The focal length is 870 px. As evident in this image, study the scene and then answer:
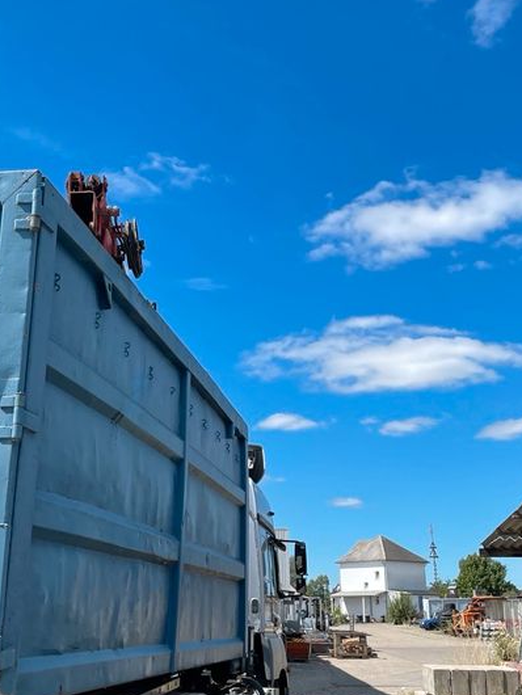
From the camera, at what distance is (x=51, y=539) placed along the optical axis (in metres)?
3.91

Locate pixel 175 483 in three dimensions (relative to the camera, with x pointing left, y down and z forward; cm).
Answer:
(60, 93, 595)

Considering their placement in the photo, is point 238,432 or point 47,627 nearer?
point 47,627

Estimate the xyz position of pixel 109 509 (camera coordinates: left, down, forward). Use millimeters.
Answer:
(821, 873, 4658)

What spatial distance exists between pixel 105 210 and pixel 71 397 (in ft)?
5.42

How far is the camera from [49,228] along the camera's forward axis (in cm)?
390

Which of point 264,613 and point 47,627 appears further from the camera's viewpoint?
point 264,613

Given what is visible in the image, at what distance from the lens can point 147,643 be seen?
5.31m

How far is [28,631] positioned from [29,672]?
0.16 meters

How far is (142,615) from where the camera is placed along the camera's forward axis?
5.18 metres

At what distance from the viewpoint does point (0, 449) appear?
3523 mm

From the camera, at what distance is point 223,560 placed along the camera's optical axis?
7331 mm

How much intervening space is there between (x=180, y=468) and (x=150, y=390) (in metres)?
0.84

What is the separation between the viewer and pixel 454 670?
993cm

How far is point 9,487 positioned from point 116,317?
5.17 feet

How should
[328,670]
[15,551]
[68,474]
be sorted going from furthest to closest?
[328,670] → [68,474] → [15,551]

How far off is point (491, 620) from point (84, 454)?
42506 mm

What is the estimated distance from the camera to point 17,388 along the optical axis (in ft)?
11.8

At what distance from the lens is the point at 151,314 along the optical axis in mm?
5410

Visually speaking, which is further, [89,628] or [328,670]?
[328,670]

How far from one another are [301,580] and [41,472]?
29.1ft

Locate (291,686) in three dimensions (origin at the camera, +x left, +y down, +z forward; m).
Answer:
(-0.66, 7.55, 19.60)

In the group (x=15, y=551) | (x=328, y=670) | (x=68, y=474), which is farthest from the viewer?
(x=328, y=670)
